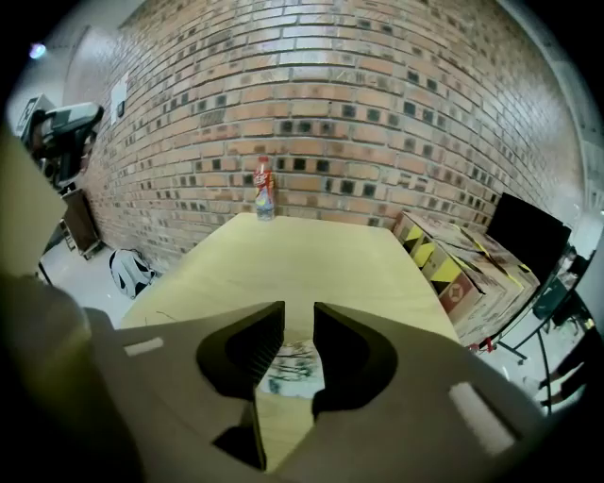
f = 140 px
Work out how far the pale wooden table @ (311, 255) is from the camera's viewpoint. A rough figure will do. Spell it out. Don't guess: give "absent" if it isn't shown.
Thirty-two centimetres.
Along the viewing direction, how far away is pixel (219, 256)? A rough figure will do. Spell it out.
Twenty-nine centimetres.
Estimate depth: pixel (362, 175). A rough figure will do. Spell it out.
Forty centimetres.
